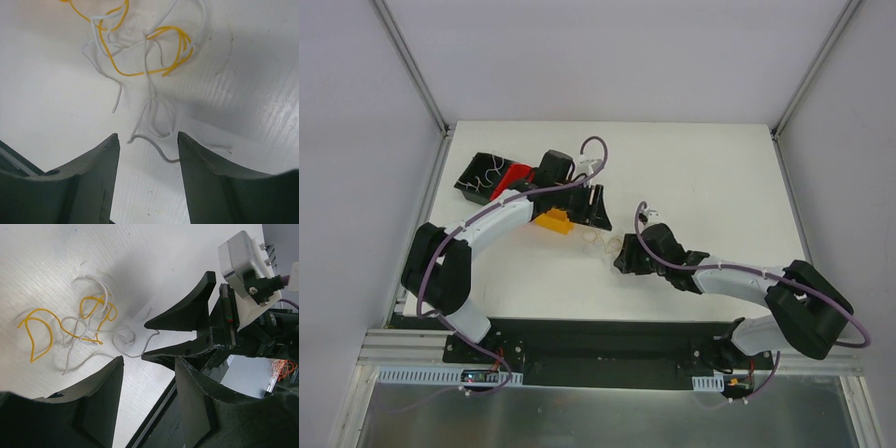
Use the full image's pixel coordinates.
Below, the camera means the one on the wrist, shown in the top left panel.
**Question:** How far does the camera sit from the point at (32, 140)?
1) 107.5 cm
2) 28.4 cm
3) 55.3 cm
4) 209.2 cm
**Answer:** 2) 28.4 cm

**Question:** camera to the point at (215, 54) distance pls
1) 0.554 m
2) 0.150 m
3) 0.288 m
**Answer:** 2) 0.150 m

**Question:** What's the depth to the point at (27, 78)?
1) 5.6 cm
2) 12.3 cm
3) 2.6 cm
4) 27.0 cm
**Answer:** 4) 27.0 cm

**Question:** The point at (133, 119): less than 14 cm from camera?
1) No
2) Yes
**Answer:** 1) No

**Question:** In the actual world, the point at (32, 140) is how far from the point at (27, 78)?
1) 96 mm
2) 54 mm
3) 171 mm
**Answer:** 1) 96 mm

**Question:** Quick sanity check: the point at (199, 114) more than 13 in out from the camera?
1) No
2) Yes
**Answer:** 1) No

